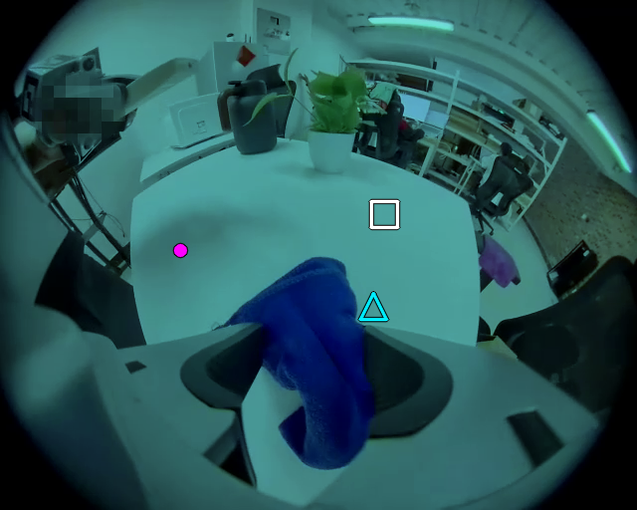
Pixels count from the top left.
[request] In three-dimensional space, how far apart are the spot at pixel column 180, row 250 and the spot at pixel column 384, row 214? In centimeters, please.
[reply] 30.2
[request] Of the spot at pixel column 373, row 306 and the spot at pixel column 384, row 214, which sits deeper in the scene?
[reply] spot at pixel column 384, row 214
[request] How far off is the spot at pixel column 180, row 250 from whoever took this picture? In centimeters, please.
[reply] 16.6
